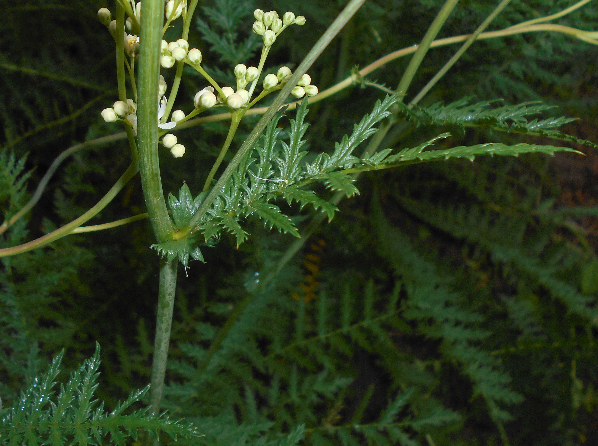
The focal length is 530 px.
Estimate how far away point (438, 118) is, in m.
0.155
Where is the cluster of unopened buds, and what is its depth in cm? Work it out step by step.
Position in the image: (194, 59)
Edges: (131, 73), (307, 75)
Apparent size = sqrt((307 - 131)^2 + (75 - 73)^2) = 176 px
Physical size ≈ 4.3 cm
Distance = focal length * physical size / apparent size = 530 * 4.3 / 176 = 12.9 cm
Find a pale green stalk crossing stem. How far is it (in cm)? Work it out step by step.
Position in the image: (223, 149)
Edges: (204, 191), (239, 113)
Apparent size = sqrt((239 - 204)^2 + (191 - 113)^2) = 85 px
Physical size ≈ 2.1 cm
Distance = focal length * physical size / apparent size = 530 * 2.1 / 85 = 13.1 cm
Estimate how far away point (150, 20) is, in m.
0.103
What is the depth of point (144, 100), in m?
0.110
